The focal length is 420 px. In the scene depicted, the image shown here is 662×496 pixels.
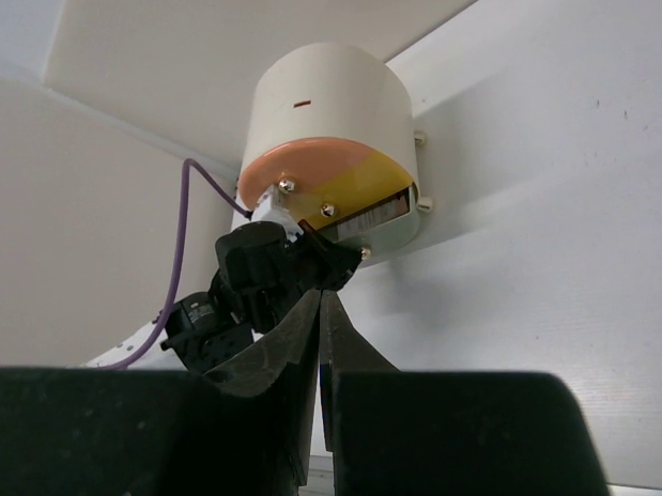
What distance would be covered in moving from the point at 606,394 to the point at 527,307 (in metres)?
0.114

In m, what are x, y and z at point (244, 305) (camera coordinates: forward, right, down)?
(0.456, -0.094, 0.062)

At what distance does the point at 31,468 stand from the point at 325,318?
8.6 cm

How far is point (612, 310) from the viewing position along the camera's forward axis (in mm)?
410

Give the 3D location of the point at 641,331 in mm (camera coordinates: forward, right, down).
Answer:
(388, 293, 79)

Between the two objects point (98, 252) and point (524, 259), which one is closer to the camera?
point (524, 259)

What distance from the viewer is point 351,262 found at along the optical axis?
1.870ft

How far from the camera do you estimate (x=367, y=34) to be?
762 millimetres

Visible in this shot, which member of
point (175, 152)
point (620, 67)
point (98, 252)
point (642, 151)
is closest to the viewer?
point (642, 151)

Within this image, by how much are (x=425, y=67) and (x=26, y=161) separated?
0.793 m

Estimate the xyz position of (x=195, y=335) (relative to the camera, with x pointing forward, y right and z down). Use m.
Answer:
(0.426, -0.137, 0.088)

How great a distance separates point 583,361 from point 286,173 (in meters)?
0.382

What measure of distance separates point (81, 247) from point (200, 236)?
272 millimetres

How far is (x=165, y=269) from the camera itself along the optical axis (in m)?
0.973

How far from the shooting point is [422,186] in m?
0.641

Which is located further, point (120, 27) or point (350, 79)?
point (120, 27)

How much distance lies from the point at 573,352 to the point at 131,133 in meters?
1.013

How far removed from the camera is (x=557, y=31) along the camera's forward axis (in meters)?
0.554

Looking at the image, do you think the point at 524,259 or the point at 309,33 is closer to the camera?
the point at 524,259

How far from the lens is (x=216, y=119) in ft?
3.234

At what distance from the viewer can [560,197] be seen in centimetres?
48.2

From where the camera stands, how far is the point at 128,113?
3.220 ft

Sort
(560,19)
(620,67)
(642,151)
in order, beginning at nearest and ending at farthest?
(642,151) → (620,67) → (560,19)
